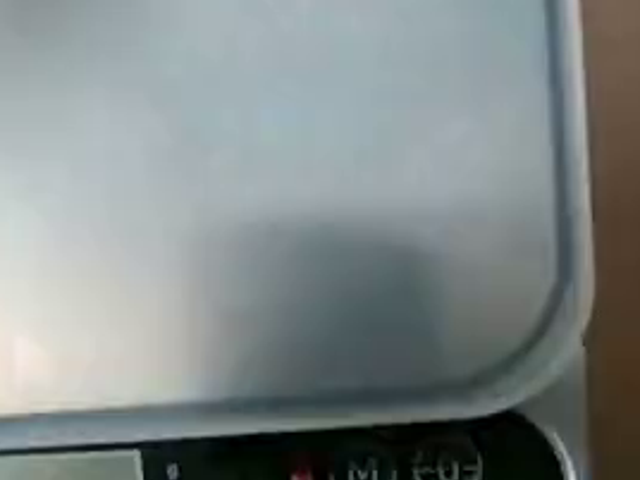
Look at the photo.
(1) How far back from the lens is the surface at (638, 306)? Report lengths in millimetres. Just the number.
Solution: 175
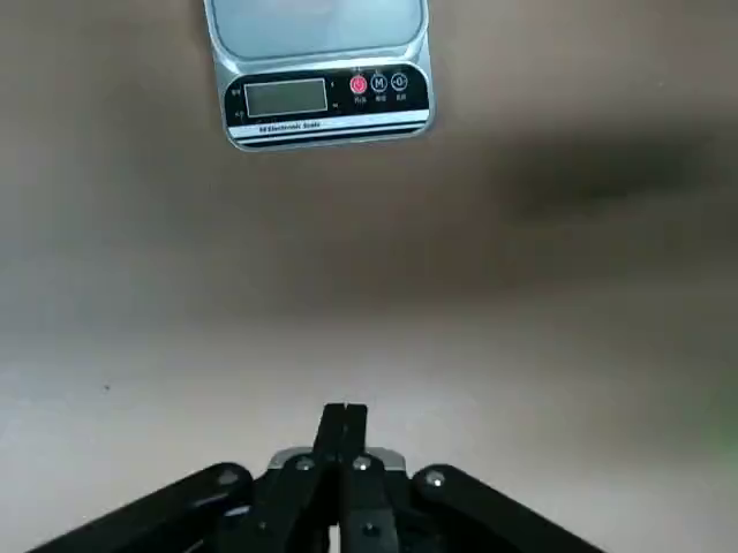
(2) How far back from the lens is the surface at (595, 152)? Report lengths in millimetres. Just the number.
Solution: 354
